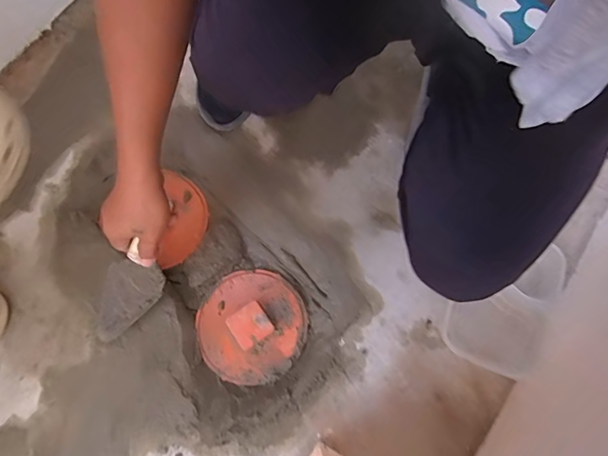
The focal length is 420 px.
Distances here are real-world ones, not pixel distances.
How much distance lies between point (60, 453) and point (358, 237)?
535mm

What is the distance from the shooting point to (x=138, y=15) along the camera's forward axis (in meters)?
0.371

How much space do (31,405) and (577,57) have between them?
0.749m

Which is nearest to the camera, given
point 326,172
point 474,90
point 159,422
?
point 474,90

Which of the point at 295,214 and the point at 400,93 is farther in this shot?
the point at 400,93

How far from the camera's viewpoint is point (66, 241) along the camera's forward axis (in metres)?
0.662

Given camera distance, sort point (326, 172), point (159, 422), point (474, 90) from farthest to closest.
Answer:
point (326, 172) → point (159, 422) → point (474, 90)

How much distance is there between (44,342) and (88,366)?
0.254 feet

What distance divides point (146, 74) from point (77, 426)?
50.3 centimetres

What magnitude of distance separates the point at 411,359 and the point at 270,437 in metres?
0.236

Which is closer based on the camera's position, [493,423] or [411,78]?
[493,423]

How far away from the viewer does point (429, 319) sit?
64.9 cm

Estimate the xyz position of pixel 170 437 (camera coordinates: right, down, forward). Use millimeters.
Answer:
(-190, 300, 601)

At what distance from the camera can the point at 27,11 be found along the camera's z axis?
0.722 m

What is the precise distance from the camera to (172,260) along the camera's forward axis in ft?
2.207

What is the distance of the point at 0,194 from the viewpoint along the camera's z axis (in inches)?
20.75

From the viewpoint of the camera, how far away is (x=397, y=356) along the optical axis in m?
0.637

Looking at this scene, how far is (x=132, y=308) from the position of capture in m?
0.616

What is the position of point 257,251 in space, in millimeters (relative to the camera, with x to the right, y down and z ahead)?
(-77, 39, 698)

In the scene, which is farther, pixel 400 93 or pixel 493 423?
pixel 400 93

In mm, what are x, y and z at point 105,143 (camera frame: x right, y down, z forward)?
(-339, -145, 716)

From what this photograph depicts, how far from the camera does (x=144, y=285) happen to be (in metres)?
0.621

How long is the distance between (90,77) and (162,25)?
1.576 feet
